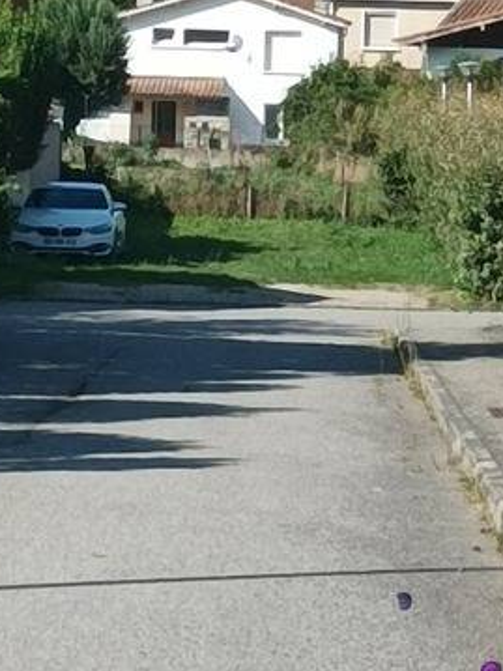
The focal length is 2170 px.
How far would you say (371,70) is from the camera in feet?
215

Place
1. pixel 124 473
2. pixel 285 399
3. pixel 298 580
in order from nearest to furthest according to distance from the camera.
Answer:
pixel 298 580
pixel 124 473
pixel 285 399

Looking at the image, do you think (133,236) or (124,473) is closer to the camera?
(124,473)

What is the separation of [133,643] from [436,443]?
27.4 feet

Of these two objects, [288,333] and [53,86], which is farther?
[53,86]

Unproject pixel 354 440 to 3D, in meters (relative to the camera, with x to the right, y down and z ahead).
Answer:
(0.79, 0.80, 16.71)

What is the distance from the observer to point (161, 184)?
53335 mm

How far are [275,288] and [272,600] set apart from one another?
27132 millimetres

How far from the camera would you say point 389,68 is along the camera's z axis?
6368 centimetres

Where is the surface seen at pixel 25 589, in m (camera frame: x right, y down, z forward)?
(-1.02, 1.14, 9.84)

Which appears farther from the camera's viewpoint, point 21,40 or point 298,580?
point 21,40

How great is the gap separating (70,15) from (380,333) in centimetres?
4689

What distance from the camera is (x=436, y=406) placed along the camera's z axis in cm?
1833

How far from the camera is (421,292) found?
119 feet

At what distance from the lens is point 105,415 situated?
17.7 m

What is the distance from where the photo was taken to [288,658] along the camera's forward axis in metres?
8.52

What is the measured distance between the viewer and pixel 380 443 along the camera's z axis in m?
16.6

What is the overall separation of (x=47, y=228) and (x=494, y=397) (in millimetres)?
23303

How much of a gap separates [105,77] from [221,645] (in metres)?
66.6

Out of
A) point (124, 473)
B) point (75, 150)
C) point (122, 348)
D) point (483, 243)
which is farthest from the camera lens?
point (75, 150)

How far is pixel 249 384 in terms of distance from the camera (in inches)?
832

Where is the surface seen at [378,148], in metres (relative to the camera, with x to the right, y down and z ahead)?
(3.23, -4.74, 54.87)

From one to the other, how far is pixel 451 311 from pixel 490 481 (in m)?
19.5
